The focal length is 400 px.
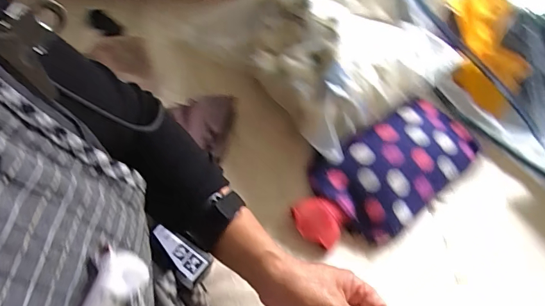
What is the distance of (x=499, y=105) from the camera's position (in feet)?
2.178

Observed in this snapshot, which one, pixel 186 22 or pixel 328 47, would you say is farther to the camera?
pixel 186 22

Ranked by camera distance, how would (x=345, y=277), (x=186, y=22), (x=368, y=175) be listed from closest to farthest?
(x=345, y=277) < (x=368, y=175) < (x=186, y=22)

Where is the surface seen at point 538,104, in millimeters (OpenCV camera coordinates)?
(408, -74, 611)

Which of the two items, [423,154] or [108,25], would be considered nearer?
[423,154]

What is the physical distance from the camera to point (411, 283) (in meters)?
0.574

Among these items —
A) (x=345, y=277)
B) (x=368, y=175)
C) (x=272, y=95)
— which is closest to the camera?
(x=345, y=277)

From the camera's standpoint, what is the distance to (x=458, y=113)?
2.214 feet

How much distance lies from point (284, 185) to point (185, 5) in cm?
46.0

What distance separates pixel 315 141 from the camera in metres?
0.589

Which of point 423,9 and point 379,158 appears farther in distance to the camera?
point 423,9

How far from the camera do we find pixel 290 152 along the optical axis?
641 mm

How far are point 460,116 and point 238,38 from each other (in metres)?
0.405

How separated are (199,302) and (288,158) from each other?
26.8 cm

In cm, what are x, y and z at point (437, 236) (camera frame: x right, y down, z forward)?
(24.8, 12.5, 59.8)

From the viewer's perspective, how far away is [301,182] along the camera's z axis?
61.9cm

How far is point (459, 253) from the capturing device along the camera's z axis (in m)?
0.599

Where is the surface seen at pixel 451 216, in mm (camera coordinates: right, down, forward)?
(274, 98, 610)

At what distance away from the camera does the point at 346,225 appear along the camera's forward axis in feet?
1.919

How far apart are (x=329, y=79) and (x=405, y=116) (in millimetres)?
144

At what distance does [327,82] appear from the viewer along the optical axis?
566 millimetres

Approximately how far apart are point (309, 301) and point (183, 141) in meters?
0.205

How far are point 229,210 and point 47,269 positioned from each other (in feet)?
0.730
